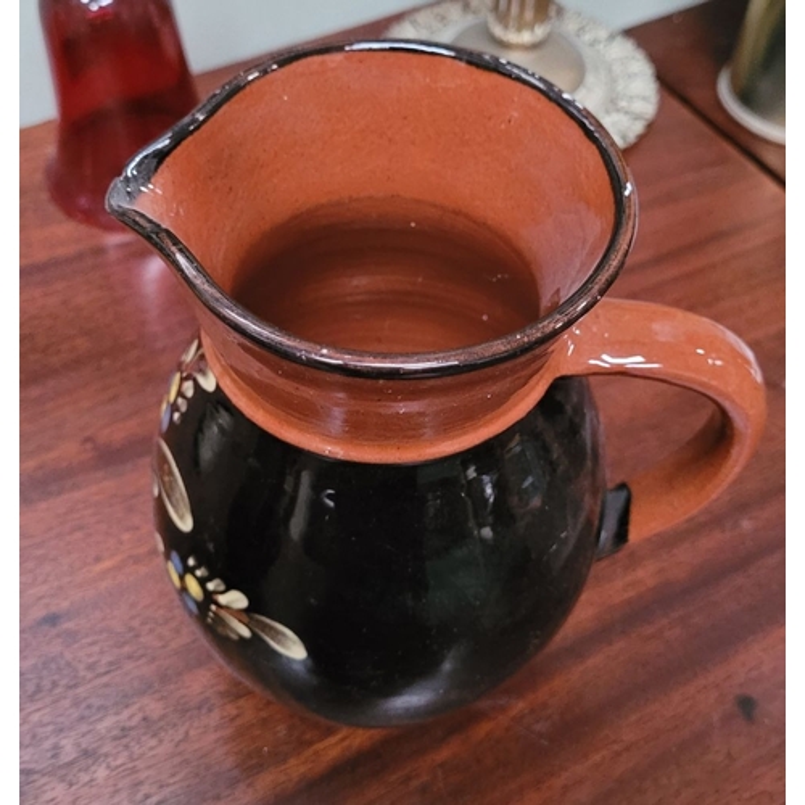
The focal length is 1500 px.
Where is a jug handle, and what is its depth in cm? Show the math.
Pixel: (681, 367)
Edges: (636, 303), (714, 496)
Apparent size = √((714 − 636)² + (496 − 303)²) = 208 px
Physical size ≈ 5.9 cm
Depth = focal length × physical size ÷ apparent size = 1500 × 5.9 ÷ 208 = 42.5 cm
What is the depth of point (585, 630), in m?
0.524
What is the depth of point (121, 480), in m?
0.558
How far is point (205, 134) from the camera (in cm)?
42.3
